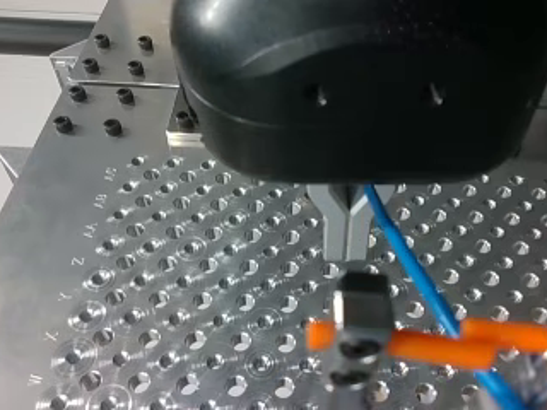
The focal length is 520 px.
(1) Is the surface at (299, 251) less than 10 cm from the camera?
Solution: nope
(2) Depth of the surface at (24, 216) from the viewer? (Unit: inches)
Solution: 11.0 in
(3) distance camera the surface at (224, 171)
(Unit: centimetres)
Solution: 30.1 cm
